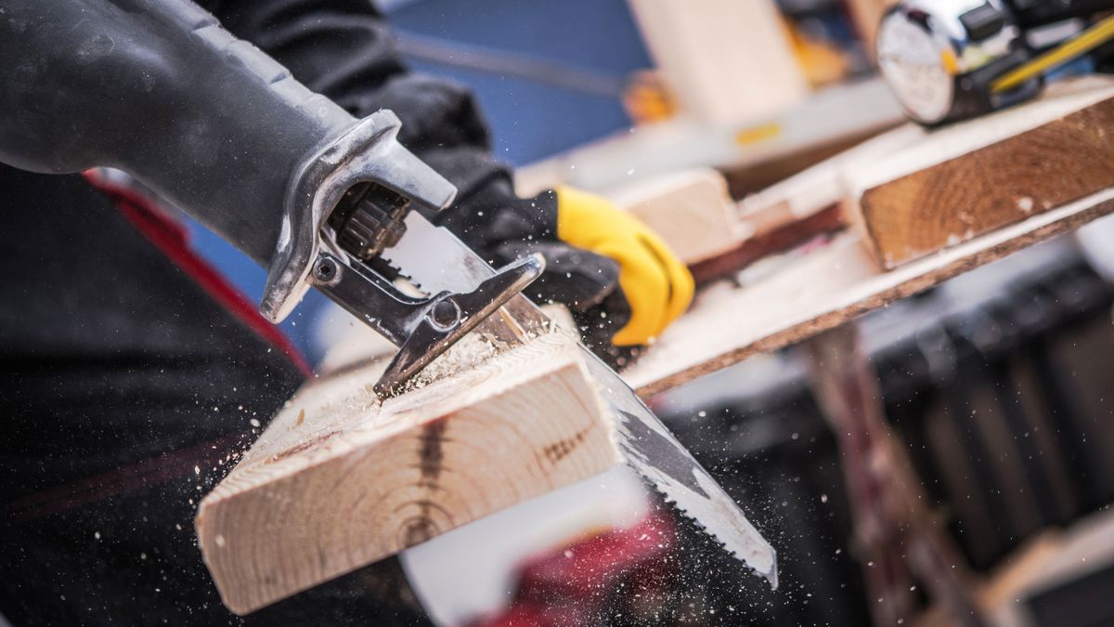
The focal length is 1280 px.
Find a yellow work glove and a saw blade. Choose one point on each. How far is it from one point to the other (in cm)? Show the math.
Yellow work glove: at (634, 259), depth ~ 54.7 cm
Saw blade: at (629, 411), depth ~ 43.6 cm
Gap in the image plane ~ 5.7 cm
Depth gap = 54.7 - 43.6 = 11.1 cm
Straight-line distance = sqrt(gap in the image plane**2 + depth gap**2) = sqrt(5.7**2 + 11.1**2) = 12.5 cm
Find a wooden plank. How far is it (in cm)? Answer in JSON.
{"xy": [399, 467], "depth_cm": 39.0}
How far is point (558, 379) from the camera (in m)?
0.380
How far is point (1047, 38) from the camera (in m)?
0.636
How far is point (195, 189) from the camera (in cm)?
45.4
